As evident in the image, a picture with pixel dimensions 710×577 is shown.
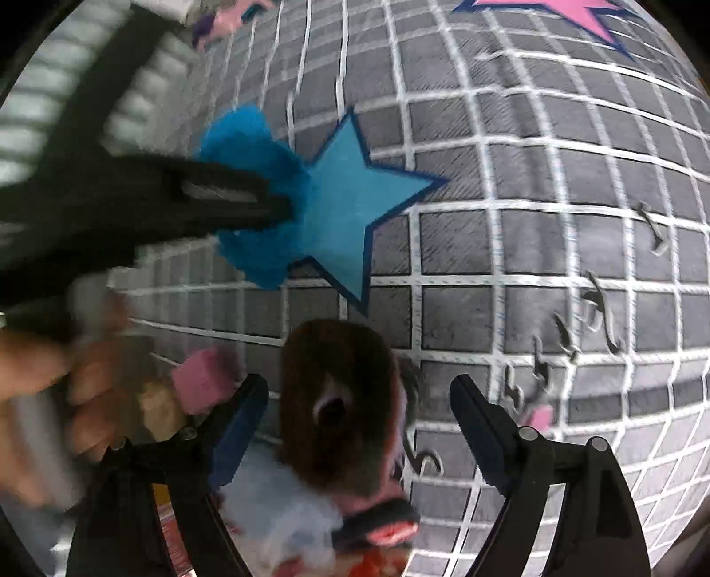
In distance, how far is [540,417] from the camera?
105 mm

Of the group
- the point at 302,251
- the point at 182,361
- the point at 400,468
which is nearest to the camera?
the point at 400,468

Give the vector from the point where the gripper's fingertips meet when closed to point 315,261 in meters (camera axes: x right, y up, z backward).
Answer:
(-0.026, 0.061, -0.030)

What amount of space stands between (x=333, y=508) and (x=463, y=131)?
0.698ft

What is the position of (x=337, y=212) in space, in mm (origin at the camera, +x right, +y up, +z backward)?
(-12, 53, -153)

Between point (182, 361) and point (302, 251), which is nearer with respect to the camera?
point (302, 251)

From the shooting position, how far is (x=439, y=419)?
5.02 inches

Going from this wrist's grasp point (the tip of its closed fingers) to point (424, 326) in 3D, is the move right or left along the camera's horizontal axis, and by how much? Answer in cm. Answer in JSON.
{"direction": "right", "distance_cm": 3.1}

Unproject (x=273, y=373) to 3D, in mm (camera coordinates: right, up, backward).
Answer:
(-57, -47, -173)

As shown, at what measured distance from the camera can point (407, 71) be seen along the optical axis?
0.130 m

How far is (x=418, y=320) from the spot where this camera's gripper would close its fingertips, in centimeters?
4.0

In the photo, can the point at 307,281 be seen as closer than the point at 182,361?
Yes

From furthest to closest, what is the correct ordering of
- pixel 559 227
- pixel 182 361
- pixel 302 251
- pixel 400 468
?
1. pixel 182 361
2. pixel 302 251
3. pixel 400 468
4. pixel 559 227

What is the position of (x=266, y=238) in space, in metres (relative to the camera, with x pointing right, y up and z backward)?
(-0.056, 0.040, -0.158)

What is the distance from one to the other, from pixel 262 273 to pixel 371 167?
0.093m

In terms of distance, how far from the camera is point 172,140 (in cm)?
25.3

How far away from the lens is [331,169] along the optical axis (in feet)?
0.506

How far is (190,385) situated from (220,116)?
0.863ft

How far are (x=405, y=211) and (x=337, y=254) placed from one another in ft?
0.147

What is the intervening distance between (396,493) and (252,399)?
0.100 m

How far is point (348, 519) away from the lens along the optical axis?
0.365 feet

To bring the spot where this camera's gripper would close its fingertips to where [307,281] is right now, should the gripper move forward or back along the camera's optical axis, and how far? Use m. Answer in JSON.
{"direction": "forward", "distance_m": 0.032}

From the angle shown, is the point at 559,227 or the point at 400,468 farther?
the point at 400,468

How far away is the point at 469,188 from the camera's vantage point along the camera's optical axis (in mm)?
121

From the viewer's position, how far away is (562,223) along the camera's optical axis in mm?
101

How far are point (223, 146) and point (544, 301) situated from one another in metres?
0.206

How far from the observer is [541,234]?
0.107m
